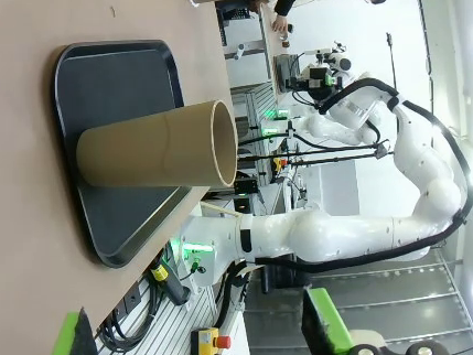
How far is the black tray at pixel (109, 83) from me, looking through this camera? 489 mm
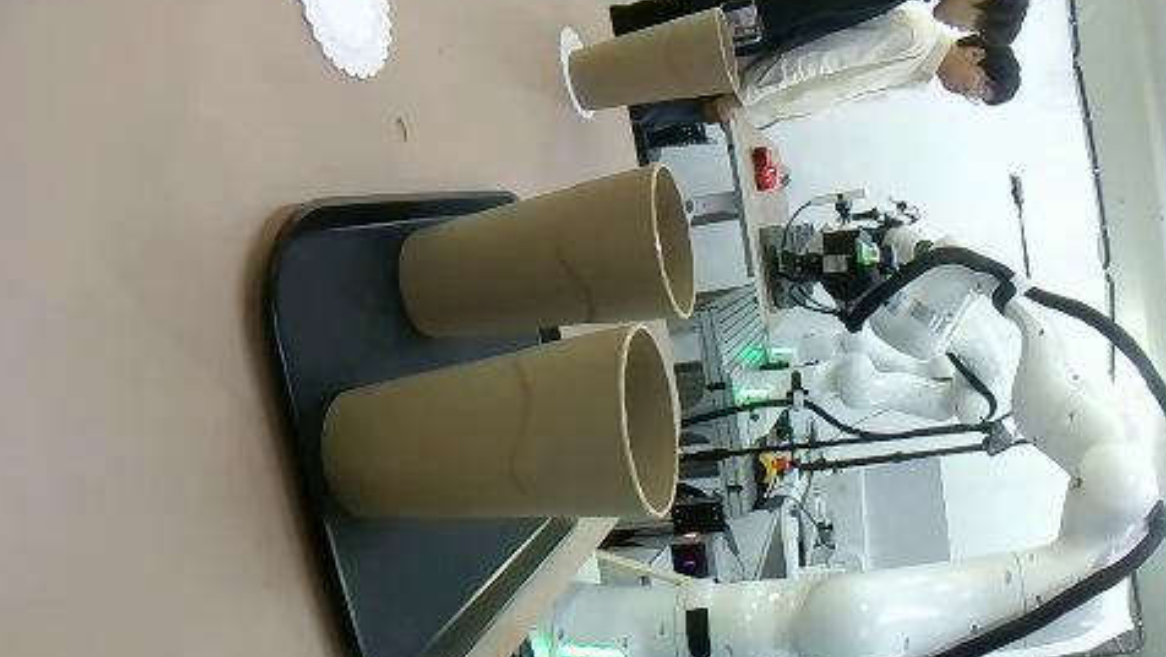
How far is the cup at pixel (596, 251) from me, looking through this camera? 453 mm
